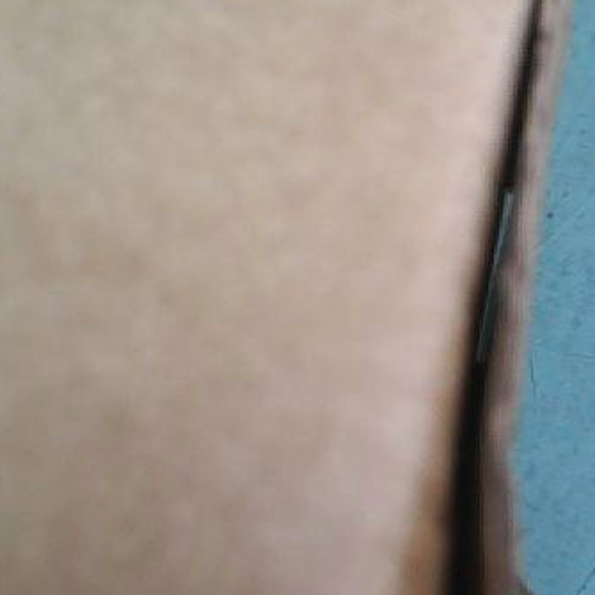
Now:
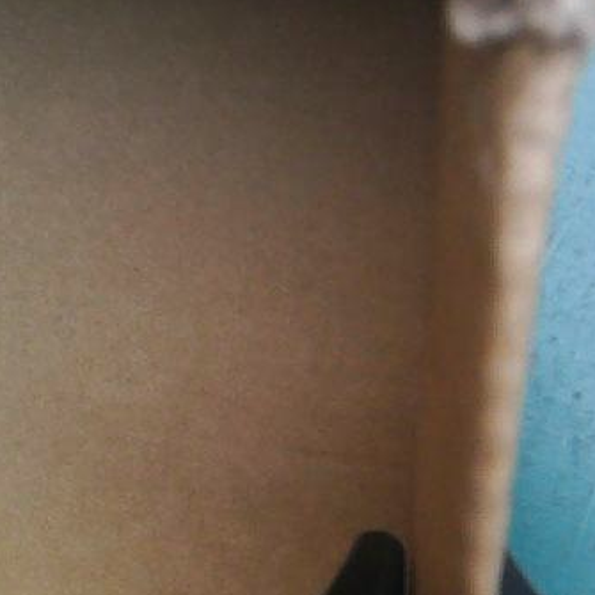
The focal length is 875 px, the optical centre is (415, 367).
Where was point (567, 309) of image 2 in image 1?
out of view
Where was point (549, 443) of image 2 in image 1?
out of view
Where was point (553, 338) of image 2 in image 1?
out of view
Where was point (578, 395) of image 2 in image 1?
out of view
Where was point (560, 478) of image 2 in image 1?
out of view
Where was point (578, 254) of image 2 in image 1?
out of view
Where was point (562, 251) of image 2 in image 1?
out of view
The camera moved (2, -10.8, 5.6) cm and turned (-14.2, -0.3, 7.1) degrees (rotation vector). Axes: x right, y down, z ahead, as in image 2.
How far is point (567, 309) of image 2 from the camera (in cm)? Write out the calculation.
In image 1: out of view, so can't triangulate
Depth ≈ 20.2 cm
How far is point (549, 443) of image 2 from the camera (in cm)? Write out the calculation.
In image 1: out of view, so can't triangulate
Depth ≈ 20.1 cm
